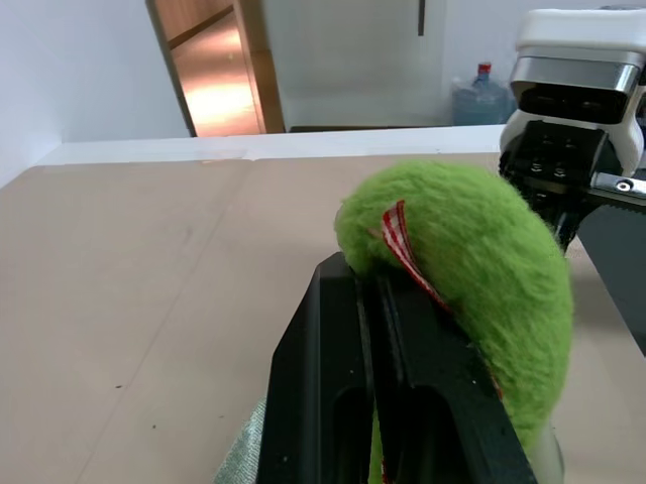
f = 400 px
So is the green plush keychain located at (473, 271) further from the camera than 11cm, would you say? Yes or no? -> no
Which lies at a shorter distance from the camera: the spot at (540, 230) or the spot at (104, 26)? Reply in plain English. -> Between the spot at (540, 230) and the spot at (104, 26), the lens is nearest to the spot at (540, 230).
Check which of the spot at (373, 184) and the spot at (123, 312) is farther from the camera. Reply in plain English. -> Seen from the camera, of the spot at (373, 184) and the spot at (123, 312) the further one is the spot at (123, 312).
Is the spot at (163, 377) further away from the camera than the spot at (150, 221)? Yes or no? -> no
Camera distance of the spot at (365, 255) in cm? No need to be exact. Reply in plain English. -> In this image, the depth of the spot at (365, 255) is roughly 8cm.
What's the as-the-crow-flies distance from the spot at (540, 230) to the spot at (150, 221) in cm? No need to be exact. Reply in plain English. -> The direct distance between the spot at (540, 230) and the spot at (150, 221) works out to 48cm.
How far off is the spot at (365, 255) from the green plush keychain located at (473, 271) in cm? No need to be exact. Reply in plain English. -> From the green plush keychain located at (473, 271) to the spot at (365, 255) it is 2cm.
